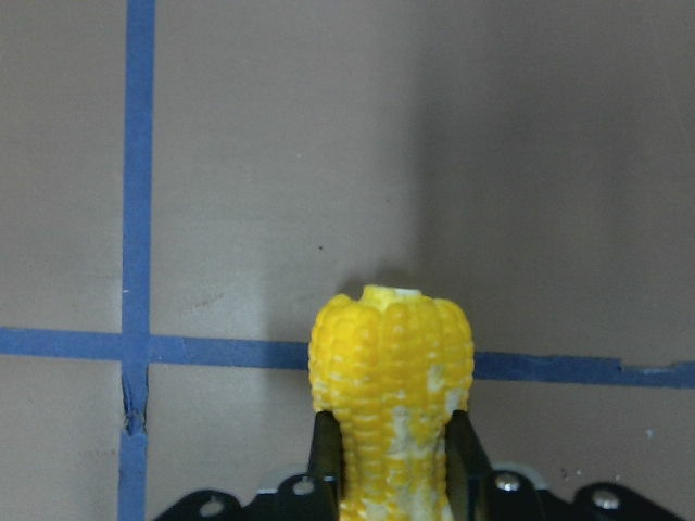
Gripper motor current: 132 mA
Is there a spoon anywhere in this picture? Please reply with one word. No
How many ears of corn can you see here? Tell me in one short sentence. There is one ear of corn.
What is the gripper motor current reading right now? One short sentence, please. The gripper motor current is 132 mA.
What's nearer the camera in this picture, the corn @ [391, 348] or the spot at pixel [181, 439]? corn @ [391, 348]
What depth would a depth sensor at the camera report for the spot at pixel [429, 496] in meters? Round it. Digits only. 0.14
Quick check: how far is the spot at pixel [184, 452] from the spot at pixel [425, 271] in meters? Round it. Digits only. 0.11
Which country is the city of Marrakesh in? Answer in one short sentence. Marrakesh is in Morocco.
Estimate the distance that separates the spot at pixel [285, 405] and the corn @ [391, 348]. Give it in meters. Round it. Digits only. 0.07
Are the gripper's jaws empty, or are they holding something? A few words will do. Holding something
